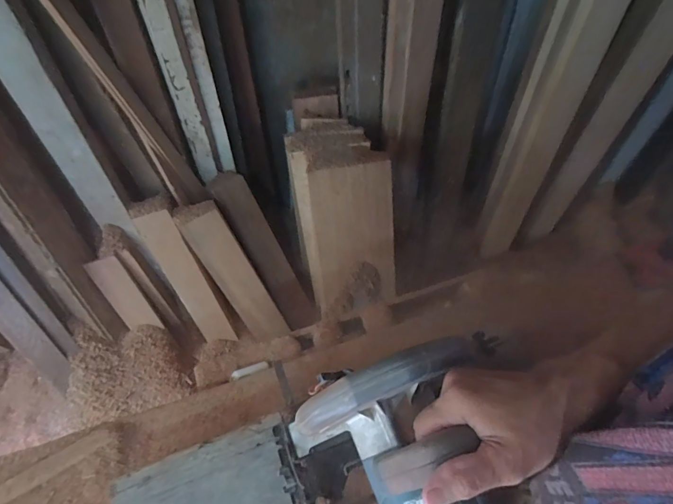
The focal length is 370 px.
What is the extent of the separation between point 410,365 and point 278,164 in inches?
36.00

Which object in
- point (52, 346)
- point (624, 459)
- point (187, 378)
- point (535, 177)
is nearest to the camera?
point (624, 459)

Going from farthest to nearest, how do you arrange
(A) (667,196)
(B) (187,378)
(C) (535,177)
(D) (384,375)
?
1. (A) (667,196)
2. (C) (535,177)
3. (B) (187,378)
4. (D) (384,375)

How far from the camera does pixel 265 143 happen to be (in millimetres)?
1057

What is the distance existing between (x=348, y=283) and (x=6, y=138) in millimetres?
817

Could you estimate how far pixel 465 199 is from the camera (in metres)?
1.517

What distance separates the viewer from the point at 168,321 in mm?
1024

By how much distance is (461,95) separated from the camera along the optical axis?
4.008 feet

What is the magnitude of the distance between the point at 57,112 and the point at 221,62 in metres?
0.328

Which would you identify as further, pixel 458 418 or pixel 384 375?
pixel 384 375

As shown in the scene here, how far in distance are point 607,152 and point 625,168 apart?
197 mm

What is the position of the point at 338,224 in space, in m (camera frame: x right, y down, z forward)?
(0.006, -0.074, 0.991)

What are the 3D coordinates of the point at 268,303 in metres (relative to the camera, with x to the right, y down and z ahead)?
(-0.192, 0.147, 1.048)

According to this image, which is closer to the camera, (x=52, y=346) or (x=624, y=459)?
(x=624, y=459)

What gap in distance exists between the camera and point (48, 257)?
31.33 inches

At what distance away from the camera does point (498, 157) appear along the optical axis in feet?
4.693

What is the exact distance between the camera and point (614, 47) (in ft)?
3.660

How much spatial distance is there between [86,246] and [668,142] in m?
2.101

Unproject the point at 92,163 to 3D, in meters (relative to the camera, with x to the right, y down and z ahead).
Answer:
(-0.496, -0.180, 0.754)

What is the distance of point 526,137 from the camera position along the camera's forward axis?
1318 millimetres

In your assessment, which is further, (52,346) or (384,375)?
(52,346)

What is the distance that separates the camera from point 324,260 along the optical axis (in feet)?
3.434

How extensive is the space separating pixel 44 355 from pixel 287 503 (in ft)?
2.641
